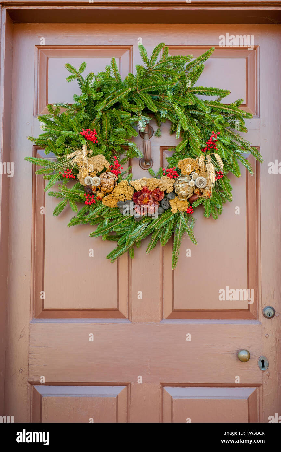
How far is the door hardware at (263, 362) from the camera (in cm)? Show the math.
Opposite edges: (262, 356), (263, 371)
True size ≈ 6.3 cm
Apparent size = √((263 − 262)² + (371 − 356)²) = 15 px
Focal length ≈ 310 px
Distance = focal length × true size / apparent size = 310 × 6.3 / 15 = 130.2 cm
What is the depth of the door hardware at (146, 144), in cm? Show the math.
Opposite edges: (147, 124), (146, 170)
True size ≈ 19.5 cm
Apparent size = √((147 − 146)² + (170 − 124)²) = 46 px
Distance = focal length × true size / apparent size = 310 × 19.5 / 46 = 131.4 cm
